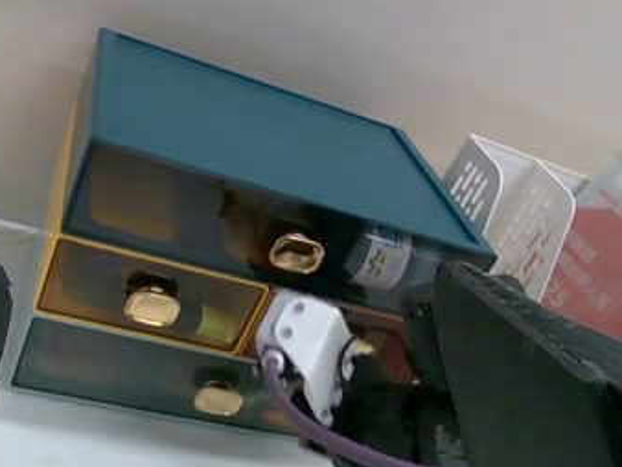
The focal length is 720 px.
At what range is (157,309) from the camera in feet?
1.685

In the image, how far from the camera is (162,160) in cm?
46.4

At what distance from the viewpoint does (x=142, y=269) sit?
50.6cm

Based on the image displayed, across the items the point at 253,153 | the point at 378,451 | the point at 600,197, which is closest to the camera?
the point at 378,451

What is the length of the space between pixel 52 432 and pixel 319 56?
44.4 centimetres

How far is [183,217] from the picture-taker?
489mm

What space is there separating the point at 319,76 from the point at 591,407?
69.6 cm

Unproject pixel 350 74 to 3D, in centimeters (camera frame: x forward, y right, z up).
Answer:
(76.2, 4.1, 16.9)

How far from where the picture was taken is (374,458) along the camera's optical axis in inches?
17.86

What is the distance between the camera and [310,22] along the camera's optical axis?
0.720 meters

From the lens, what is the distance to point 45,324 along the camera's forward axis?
511 millimetres

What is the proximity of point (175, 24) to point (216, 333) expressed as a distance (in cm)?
31.9

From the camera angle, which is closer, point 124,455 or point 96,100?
point 96,100

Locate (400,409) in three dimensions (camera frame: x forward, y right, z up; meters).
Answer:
(0.466, 0.055, -0.110)

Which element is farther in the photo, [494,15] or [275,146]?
[494,15]

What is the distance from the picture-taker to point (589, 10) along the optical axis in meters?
0.781

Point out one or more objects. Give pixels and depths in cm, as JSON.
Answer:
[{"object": "drawers", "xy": [203, 230], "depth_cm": 49.8}]

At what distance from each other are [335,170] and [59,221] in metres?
0.223
